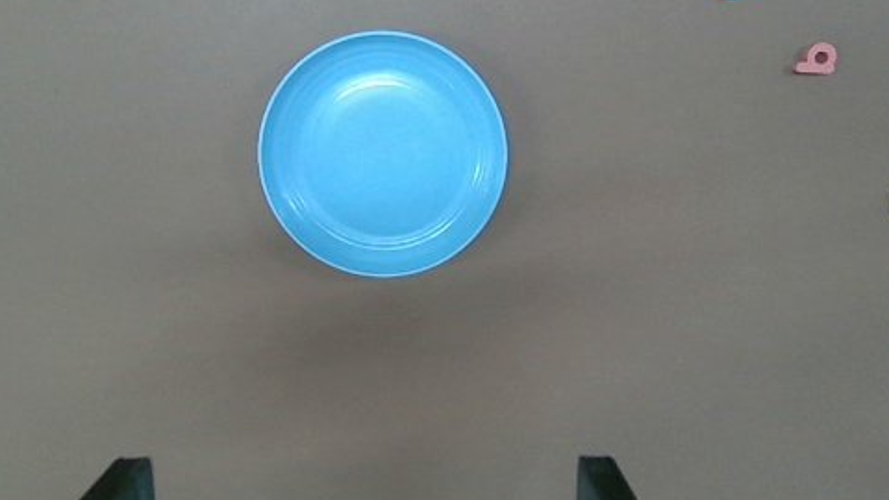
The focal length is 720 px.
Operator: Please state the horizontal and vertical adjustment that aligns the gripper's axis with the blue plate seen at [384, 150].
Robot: It's 14 millimetres left and 65 millimetres up in the gripper's frame.
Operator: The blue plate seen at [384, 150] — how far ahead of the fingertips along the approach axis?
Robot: Around 431 millimetres to go.
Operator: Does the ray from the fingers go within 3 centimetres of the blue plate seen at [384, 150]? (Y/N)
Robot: N
